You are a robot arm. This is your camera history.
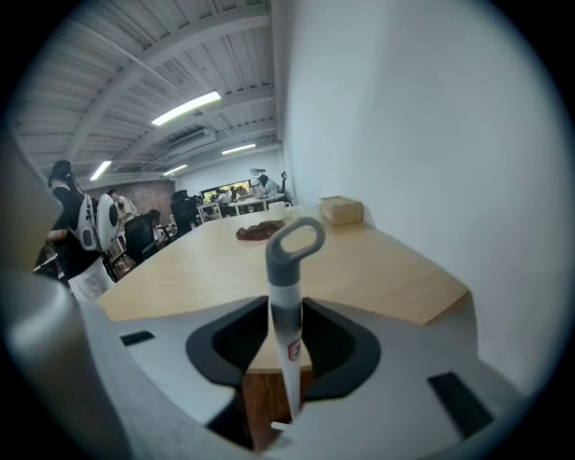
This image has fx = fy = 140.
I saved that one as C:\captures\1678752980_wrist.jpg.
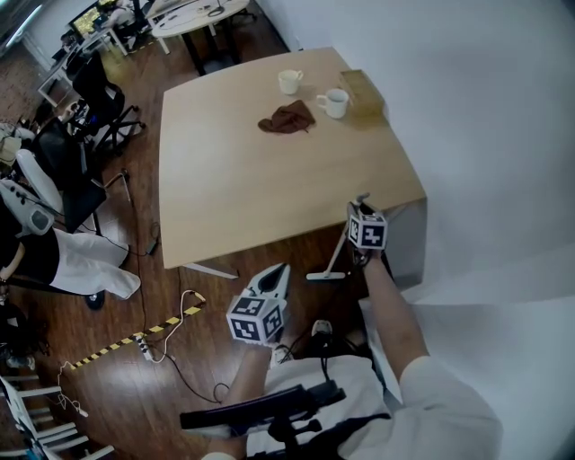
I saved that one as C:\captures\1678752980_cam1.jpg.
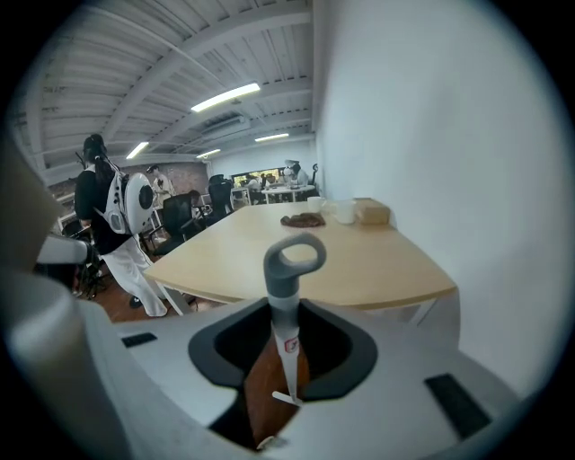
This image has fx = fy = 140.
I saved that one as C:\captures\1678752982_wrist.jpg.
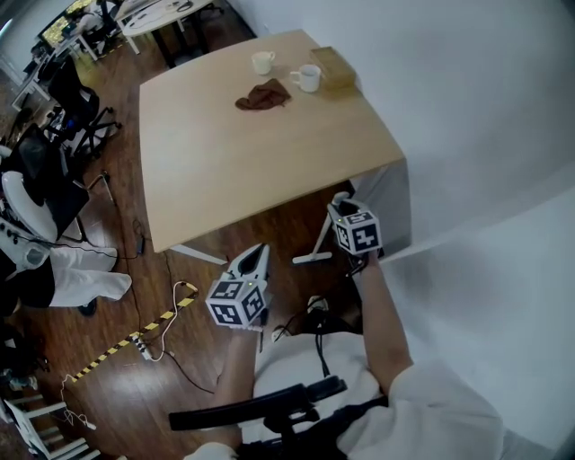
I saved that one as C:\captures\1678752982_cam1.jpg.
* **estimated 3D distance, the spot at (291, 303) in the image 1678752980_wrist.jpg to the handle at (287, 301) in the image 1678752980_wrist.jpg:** 0.4cm
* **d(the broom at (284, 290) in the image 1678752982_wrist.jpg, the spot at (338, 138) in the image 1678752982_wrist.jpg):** 177.8cm
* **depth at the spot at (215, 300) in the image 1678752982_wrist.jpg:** 29.3cm
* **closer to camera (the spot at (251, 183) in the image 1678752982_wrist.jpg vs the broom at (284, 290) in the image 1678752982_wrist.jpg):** The broom at (284, 290) in the image 1678752982_wrist.jpg
